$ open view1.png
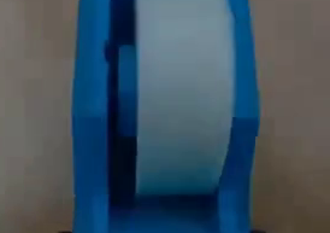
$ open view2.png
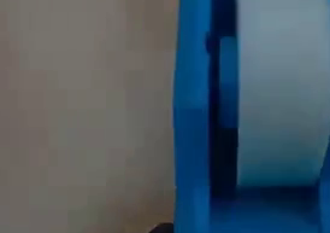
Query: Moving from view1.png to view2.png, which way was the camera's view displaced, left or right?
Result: left
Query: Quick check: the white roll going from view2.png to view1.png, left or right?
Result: left
